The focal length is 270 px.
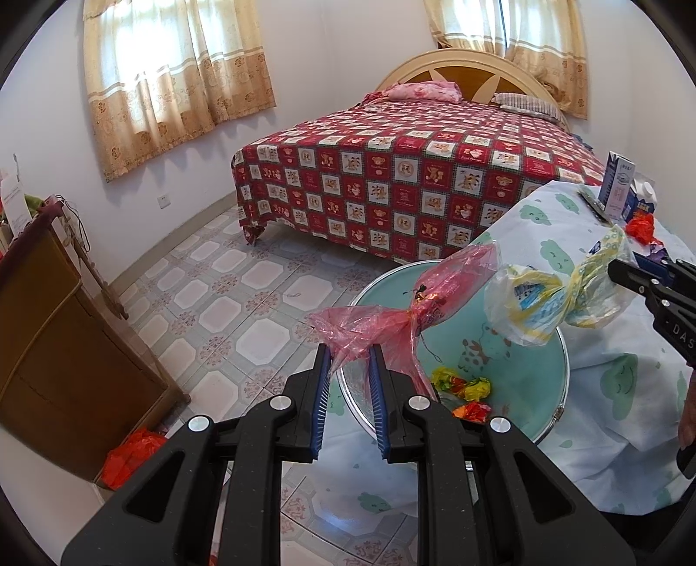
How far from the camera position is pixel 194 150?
5.101ft

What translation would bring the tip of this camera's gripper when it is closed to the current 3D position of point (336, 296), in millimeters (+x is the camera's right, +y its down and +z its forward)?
(-49, 6, 1000)

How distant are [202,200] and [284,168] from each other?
1.18 meters

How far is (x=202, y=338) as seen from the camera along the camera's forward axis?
1.03 m

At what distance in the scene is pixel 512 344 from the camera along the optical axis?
27.5 cm

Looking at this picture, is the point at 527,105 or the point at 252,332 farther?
the point at 527,105

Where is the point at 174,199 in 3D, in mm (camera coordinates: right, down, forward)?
(-1264, -633, 1574)

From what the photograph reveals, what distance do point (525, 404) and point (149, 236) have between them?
6.888 ft

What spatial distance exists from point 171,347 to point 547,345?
51.31 inches

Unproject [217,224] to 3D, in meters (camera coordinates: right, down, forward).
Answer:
(-0.990, -0.467, 1.826)

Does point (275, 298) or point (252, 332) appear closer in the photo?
point (252, 332)

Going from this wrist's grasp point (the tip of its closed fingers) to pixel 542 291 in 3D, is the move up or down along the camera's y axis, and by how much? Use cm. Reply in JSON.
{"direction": "up", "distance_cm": 3.1}

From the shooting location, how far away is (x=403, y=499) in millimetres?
296

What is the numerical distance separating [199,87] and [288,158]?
4.035 ft

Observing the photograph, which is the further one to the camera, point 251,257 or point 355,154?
point 251,257

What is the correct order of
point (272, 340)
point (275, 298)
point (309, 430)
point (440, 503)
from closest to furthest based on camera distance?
point (440, 503) → point (309, 430) → point (272, 340) → point (275, 298)

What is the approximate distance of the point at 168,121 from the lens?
4.048 feet

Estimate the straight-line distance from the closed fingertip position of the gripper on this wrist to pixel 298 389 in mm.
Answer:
48

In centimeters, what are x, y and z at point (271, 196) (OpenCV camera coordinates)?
(-36.2, -42.6, 118.0)

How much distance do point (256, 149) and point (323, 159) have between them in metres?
0.37

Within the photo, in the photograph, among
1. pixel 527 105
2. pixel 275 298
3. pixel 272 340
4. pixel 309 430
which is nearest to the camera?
pixel 309 430

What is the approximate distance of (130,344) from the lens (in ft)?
2.05

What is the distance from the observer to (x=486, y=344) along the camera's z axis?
1.040 feet

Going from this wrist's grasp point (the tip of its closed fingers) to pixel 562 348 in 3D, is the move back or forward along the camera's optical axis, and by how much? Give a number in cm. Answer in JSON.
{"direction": "forward", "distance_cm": 5.3}

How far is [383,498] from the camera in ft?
0.99

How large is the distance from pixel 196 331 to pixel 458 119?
157.8 cm

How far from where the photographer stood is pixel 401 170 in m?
0.76
